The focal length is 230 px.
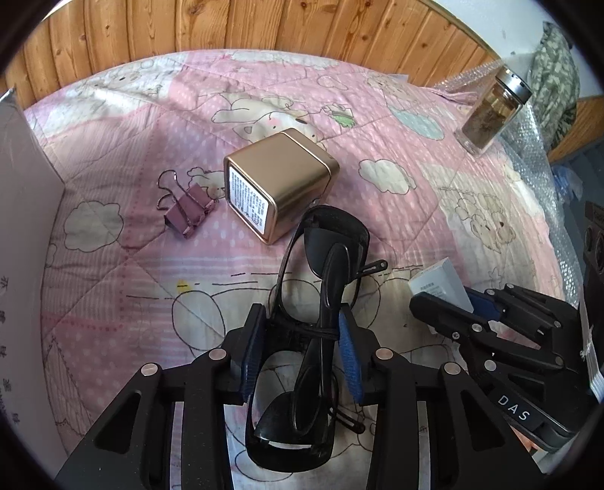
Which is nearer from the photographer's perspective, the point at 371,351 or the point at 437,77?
the point at 371,351

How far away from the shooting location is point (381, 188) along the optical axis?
192mm

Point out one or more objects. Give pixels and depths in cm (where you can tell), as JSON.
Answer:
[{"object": "glass jar", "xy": [490, 113]}, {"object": "pink quilt", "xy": [377, 124], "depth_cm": 24.3}, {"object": "folded black glasses", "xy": [320, 286]}, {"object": "gold tin", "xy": [278, 189], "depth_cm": 11.1}, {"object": "purple binder clip", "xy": [186, 211], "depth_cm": 13.4}]

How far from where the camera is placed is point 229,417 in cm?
9.7

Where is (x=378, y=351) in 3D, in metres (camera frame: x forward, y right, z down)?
(0.077, 0.030, 0.038)

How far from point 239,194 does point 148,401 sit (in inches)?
4.46

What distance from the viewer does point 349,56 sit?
33.6 cm

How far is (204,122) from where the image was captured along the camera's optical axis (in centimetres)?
18.1

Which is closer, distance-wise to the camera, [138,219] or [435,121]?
[138,219]

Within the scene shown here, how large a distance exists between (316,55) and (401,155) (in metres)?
0.297

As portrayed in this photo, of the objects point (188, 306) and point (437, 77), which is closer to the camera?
point (188, 306)

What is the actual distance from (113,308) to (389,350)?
0.148 meters

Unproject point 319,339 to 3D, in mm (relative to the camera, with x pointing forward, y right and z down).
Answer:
(105, 10, 42)

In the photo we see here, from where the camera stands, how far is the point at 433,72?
14.38 inches

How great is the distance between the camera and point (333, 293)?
0.373 feet

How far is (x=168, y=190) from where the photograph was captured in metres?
0.145

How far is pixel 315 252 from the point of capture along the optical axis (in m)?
0.121

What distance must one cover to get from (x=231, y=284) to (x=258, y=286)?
1.6 centimetres
